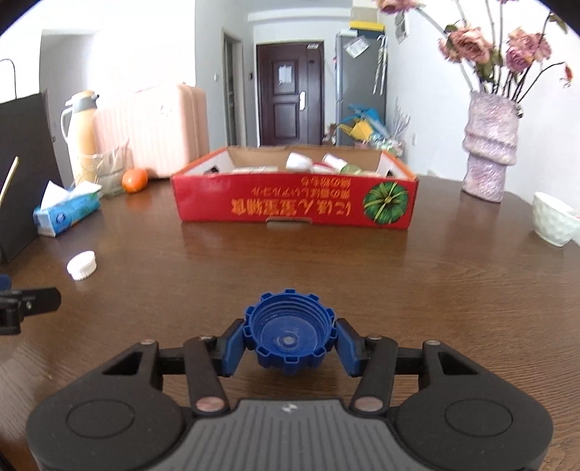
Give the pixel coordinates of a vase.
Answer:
(489,156)

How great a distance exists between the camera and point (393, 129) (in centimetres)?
221.9

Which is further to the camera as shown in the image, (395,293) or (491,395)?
(395,293)

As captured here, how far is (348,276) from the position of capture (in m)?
0.253

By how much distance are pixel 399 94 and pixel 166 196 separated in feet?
7.487

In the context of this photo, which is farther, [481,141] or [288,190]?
[481,141]

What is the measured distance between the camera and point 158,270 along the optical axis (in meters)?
0.269

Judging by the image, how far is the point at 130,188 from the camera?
518 millimetres

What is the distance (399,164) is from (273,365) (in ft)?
1.189

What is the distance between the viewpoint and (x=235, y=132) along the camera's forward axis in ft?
11.896

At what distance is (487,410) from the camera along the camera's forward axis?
44mm

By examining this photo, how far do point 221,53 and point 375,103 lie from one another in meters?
2.041

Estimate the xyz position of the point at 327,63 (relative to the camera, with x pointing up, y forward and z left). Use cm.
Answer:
(334.6, 361.0, -60.8)

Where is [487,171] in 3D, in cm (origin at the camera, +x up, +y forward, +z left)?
(19.5, 44.3, -42.4)

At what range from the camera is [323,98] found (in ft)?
13.078

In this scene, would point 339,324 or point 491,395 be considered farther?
point 339,324

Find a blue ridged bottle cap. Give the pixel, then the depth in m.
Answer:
(289, 332), 0.140 m

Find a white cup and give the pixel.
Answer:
(553, 219)

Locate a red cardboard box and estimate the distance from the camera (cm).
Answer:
[294,208], 33.8 cm

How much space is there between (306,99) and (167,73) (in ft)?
8.529

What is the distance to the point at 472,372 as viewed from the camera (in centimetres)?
6.4
